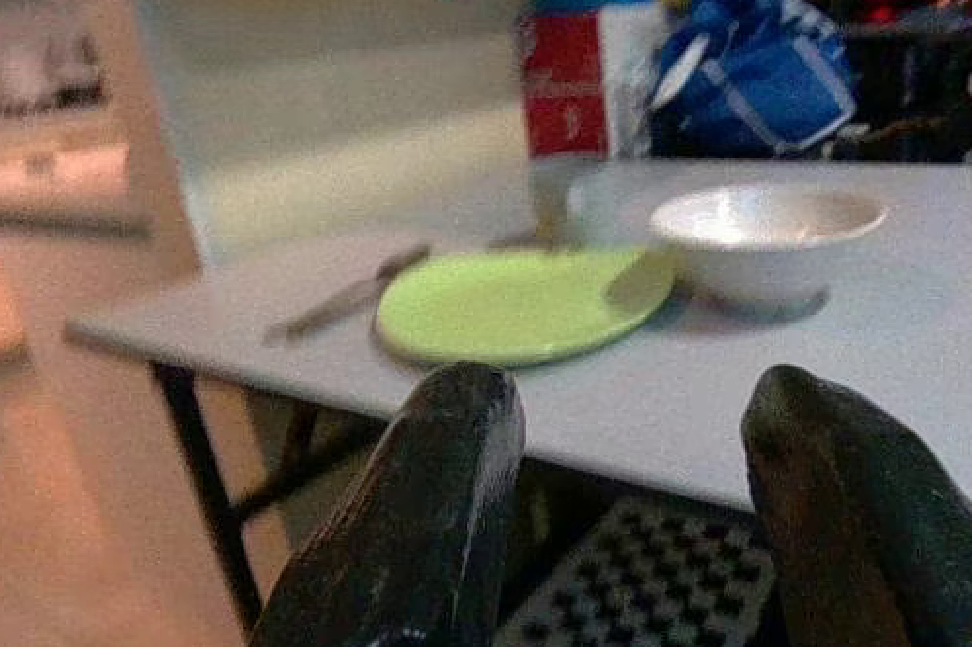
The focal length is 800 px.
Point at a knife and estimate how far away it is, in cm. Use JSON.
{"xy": [347, 294], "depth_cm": 64.8}
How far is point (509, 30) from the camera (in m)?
1.118
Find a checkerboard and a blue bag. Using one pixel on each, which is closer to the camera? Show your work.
Checkerboard: pixel (650, 620), depth ≈ 85.1 cm
Blue bag: pixel (753, 67), depth ≈ 106.9 cm
Depths: 85.1 < 106.9
Closer: checkerboard
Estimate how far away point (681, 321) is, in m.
0.530
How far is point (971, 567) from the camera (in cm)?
6.1
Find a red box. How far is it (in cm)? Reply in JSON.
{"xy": [564, 85], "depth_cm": 113.1}
